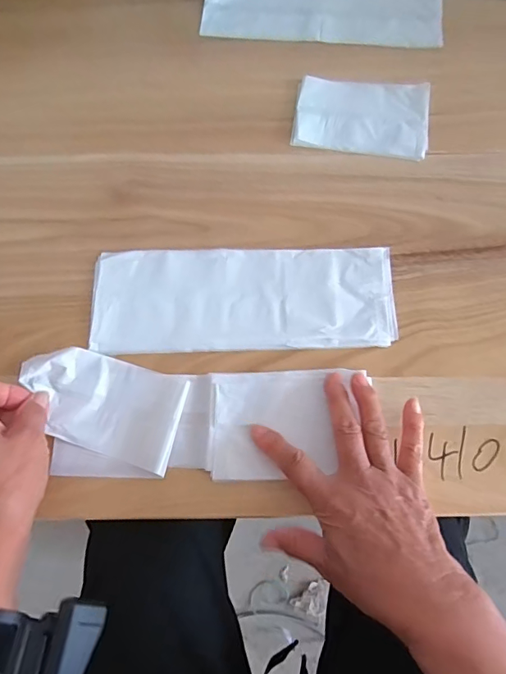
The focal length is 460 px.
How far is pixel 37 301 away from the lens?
0.403m

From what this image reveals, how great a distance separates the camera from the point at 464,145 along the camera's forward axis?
1.421ft

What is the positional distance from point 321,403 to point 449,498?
0.118 m

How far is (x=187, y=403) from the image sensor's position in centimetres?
36.9

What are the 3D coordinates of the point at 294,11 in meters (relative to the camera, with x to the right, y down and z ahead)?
(0.044, -0.346, 0.491)

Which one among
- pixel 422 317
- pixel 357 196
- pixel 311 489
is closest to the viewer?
pixel 311 489

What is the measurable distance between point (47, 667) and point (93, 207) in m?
0.352

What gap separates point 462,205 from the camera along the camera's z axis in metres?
0.418

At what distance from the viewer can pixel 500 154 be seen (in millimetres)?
426

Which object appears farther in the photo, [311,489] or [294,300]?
[294,300]

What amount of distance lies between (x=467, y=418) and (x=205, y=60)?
426 mm

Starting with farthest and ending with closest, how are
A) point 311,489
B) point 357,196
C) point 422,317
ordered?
point 357,196 → point 422,317 → point 311,489

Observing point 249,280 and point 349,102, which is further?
point 349,102

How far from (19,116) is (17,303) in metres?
0.199

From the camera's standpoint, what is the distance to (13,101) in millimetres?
465

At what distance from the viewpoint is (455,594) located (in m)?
0.257

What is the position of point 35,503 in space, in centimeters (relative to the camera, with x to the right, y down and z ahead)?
(-14.0, 10.8, 29.9)

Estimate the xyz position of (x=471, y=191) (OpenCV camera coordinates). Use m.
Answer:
(0.201, -0.133, 0.422)

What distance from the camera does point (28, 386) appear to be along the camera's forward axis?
1.196 feet

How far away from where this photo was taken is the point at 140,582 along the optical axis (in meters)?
0.351

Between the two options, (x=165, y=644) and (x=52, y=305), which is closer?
(x=165, y=644)

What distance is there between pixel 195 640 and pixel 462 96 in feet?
1.749
